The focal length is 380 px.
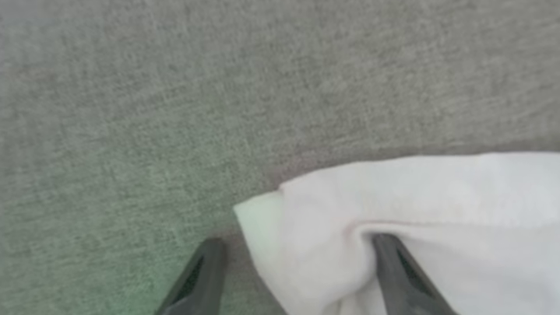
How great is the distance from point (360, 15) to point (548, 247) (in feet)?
0.27

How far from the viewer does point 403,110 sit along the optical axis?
105mm

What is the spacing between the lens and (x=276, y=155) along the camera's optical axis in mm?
106

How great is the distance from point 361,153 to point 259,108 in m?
0.03

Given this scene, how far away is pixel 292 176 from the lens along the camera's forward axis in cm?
10.5

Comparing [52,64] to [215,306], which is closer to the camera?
[215,306]

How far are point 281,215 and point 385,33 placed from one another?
5.7 centimetres

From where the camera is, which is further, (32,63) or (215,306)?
(32,63)

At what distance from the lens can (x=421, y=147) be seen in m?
0.10

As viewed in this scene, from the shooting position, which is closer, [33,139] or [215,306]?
[215,306]

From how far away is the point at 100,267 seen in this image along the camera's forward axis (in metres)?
0.11

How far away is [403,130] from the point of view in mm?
105

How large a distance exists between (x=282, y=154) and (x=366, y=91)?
0.03 metres

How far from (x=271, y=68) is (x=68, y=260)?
78 millimetres

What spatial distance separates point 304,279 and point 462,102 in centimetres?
6.5

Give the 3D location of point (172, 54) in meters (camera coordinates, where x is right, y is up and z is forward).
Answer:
(-0.029, 0.028, 0.107)

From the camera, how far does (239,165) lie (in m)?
0.11

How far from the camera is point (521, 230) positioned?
10.0 cm

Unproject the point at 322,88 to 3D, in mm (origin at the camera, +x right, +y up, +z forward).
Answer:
(11, 19, 106)

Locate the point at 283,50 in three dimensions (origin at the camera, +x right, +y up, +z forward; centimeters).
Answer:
(0.1, 2.9, 10.6)

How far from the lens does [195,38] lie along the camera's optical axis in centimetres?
10.7
